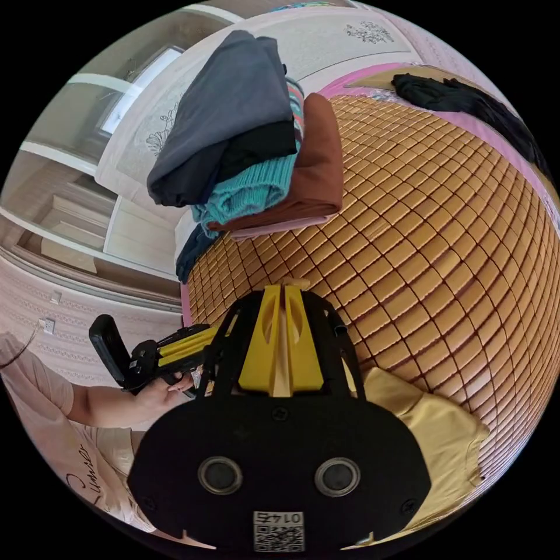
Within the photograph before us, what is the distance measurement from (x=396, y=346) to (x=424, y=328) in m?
0.039

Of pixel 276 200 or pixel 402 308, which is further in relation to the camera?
pixel 276 200

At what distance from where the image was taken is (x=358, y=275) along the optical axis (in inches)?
8.17

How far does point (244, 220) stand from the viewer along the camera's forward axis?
0.286m

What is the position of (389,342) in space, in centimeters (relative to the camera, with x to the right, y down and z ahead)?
(13.0, 6.6, 16.5)

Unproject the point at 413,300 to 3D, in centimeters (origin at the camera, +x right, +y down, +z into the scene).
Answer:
(15.9, 1.6, 15.8)

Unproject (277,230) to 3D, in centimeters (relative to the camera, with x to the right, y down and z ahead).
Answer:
(-0.6, -11.0, 31.1)

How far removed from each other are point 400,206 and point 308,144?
6.77 inches

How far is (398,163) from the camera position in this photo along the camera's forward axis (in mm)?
195

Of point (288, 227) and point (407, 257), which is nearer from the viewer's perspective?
point (407, 257)

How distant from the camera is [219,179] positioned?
0.634 ft

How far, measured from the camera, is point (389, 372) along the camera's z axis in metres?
0.154

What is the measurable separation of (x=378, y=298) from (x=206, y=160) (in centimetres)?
28.5

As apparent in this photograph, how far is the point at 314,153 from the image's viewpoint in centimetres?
19.6

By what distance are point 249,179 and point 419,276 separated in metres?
0.249

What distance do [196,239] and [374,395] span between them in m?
0.531

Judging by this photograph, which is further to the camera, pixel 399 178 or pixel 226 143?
pixel 399 178

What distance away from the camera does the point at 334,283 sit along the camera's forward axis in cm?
22.6

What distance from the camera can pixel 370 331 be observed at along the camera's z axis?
182 mm

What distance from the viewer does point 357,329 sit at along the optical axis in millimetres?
192

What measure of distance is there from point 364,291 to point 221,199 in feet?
0.791
